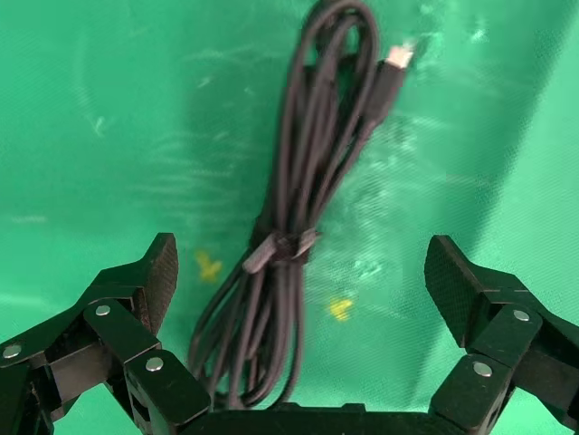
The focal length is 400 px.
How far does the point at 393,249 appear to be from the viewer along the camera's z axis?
0.18 m

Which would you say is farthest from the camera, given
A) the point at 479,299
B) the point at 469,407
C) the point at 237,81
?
the point at 237,81

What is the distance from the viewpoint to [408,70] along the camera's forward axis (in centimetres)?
16.3

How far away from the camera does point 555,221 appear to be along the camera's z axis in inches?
6.94

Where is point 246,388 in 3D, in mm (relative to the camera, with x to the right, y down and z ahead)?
(-20, 79, 181)

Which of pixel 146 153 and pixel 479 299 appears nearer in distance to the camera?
pixel 479 299

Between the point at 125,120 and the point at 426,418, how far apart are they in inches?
6.22

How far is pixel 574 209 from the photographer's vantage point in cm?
17.5

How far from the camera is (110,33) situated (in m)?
0.16

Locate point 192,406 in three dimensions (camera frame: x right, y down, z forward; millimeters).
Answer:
(-19, 36, 74)

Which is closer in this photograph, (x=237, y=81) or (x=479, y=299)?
(x=479, y=299)

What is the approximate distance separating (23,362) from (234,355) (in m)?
0.10

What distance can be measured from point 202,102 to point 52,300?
4.76 inches

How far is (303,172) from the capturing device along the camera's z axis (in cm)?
15.2

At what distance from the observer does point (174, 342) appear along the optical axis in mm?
193

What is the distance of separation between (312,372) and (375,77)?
0.461 feet

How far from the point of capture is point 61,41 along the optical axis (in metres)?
0.16
